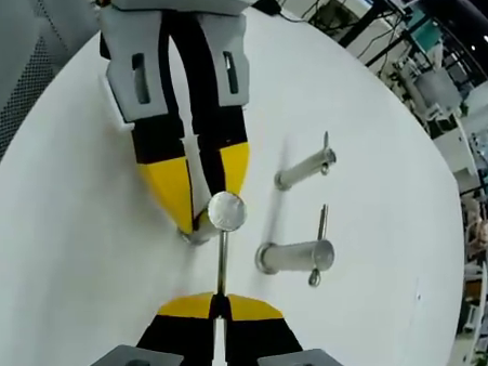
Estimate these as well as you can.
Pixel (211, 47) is 3 in above the table.
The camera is 6 in above the table.
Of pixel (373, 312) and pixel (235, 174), pixel (235, 174) is higher.
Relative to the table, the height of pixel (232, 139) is 2 in.
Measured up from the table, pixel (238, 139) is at 2 in.
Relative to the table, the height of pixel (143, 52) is 3 in.
